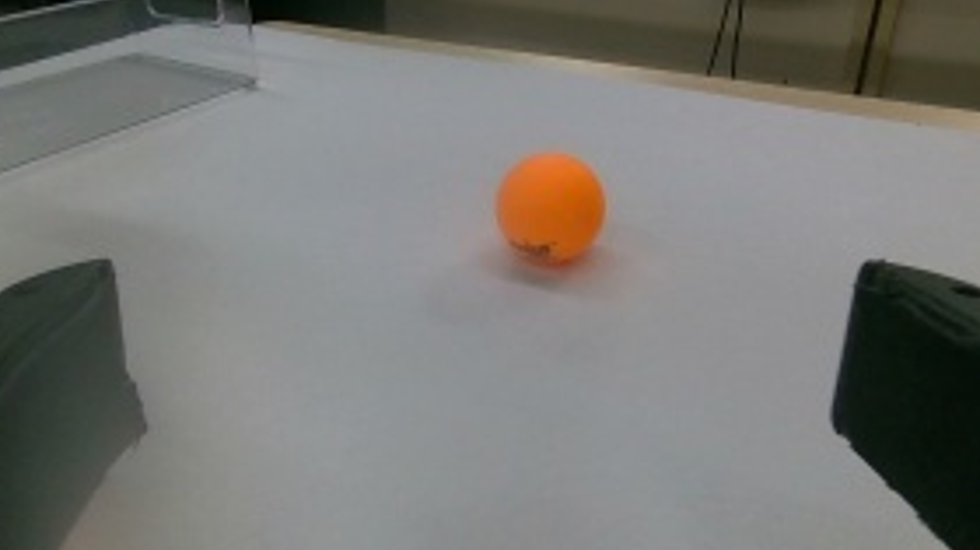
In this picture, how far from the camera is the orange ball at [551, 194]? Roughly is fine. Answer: Estimated at 26 centimeters.
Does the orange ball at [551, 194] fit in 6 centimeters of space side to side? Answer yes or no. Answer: Yes.
